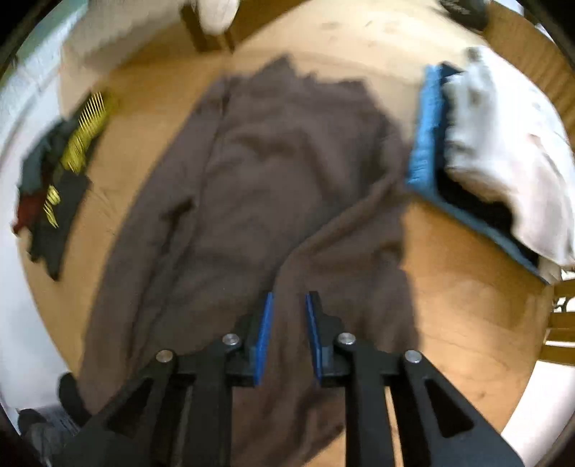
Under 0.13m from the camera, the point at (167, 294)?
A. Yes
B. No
B
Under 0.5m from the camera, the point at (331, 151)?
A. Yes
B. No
A
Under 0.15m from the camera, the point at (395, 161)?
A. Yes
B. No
B
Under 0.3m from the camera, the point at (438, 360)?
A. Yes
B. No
A
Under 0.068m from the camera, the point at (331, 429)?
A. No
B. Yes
A
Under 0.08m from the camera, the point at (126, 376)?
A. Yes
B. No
B
